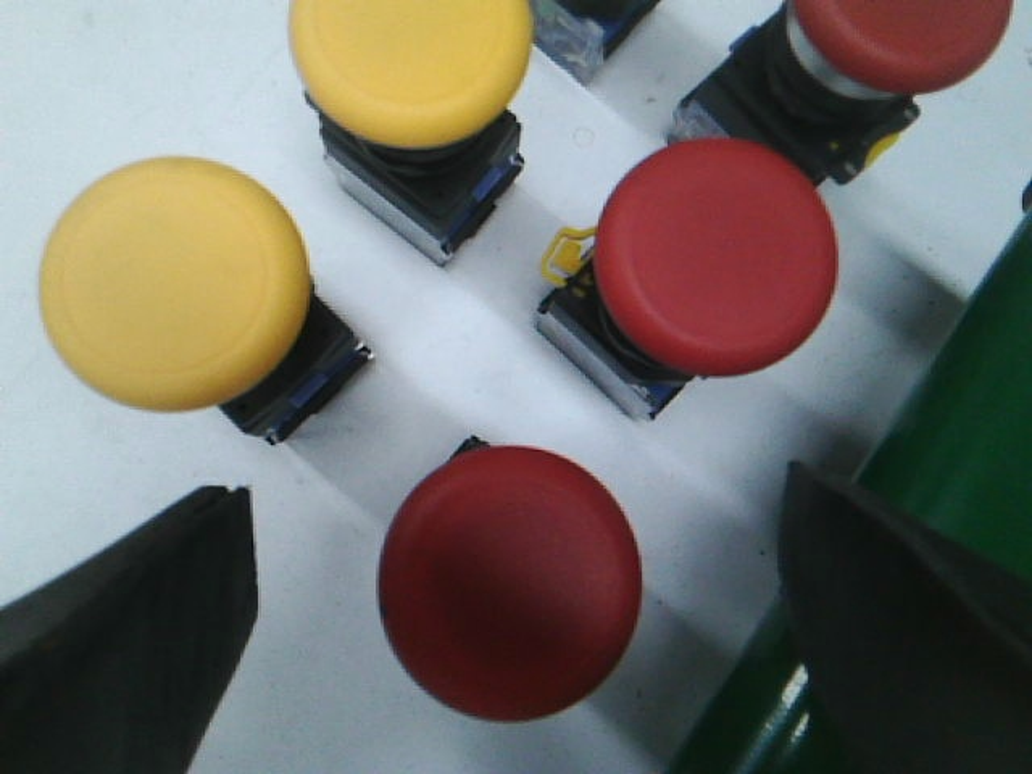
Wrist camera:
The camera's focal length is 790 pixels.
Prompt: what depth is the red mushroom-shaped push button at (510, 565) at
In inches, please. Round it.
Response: 4

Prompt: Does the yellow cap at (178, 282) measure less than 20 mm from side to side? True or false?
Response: false

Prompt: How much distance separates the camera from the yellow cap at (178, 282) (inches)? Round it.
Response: 5

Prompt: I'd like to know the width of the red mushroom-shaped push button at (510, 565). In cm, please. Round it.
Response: 4

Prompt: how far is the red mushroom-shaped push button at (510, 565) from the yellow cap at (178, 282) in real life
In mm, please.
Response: 63

